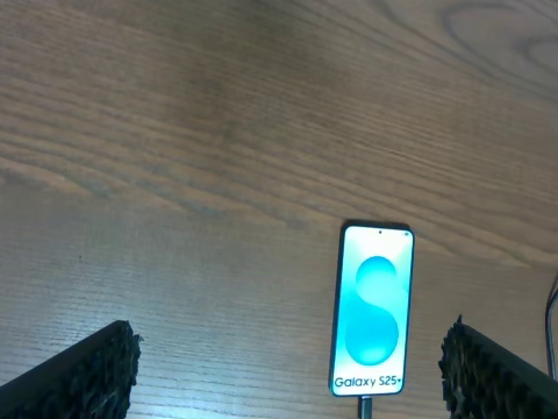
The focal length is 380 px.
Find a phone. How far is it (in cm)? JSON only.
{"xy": [377, 243], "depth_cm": 35.4}
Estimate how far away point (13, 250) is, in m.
0.275
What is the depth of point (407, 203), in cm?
37.5
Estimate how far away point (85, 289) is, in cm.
28.8
